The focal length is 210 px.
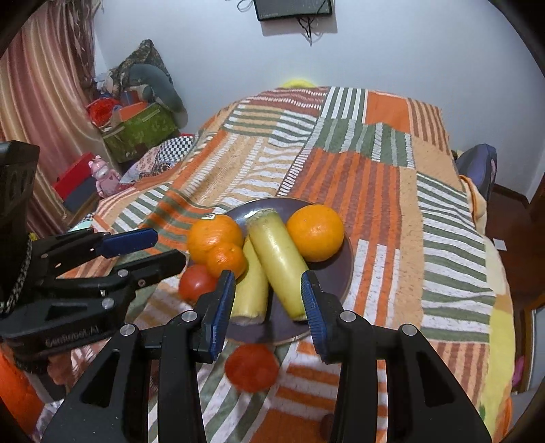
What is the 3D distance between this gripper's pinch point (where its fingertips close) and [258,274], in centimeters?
7.3

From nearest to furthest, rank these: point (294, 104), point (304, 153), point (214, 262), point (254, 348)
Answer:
point (254, 348) → point (214, 262) → point (304, 153) → point (294, 104)

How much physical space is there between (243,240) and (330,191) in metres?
0.155

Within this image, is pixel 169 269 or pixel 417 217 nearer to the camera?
pixel 169 269

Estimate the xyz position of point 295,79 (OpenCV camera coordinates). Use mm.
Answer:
(169, -856, 1010)

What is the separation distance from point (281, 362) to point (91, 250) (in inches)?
7.57

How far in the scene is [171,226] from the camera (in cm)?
32.4

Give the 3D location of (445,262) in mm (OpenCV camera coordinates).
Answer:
(222, 45, 188)

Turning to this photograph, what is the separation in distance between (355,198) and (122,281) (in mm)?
290

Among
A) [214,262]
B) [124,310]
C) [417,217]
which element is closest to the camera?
[124,310]

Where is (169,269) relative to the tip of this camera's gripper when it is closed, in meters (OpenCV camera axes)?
(-0.067, -0.007, 0.002)

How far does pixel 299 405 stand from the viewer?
13.3cm

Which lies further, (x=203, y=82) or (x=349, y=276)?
(x=203, y=82)

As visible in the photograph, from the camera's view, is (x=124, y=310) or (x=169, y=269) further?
(x=169, y=269)

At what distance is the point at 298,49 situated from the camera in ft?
2.792

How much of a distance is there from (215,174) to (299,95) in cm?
30.9

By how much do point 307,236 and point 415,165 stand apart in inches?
11.10

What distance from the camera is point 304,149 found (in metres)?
0.371

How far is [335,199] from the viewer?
291mm

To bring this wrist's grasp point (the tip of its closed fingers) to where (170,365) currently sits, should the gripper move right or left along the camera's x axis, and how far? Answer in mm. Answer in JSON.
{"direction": "left", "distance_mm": 31}

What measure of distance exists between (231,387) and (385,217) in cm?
26.9

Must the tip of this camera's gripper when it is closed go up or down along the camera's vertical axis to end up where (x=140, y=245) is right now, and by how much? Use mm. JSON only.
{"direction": "up", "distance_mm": 19}

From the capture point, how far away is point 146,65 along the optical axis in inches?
38.60

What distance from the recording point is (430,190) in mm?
275

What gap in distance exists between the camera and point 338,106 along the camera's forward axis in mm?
432

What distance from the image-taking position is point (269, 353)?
0.502 feet

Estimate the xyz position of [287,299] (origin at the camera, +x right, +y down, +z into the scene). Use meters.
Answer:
(0.019, 0.063, 0.173)
